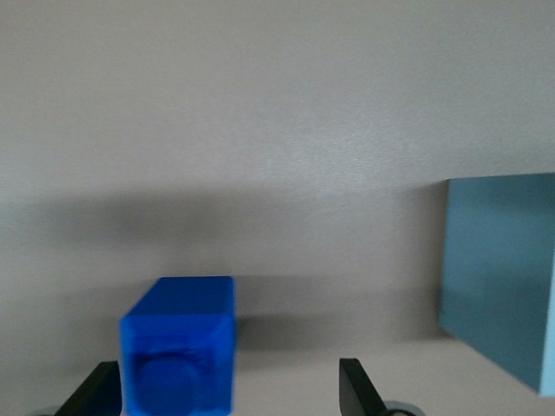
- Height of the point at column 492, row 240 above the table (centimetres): 5.0
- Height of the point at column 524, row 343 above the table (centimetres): 7.3
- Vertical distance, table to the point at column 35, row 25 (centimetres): 0.0
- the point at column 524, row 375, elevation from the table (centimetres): 7.5
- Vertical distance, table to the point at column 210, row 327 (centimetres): 7.3
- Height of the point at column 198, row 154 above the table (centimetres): 0.0
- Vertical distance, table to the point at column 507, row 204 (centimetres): 5.7
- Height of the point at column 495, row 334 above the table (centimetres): 5.7
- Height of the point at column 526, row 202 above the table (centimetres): 6.6
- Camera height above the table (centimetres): 21.6
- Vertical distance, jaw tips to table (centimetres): 6.7
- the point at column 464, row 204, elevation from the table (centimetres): 2.4
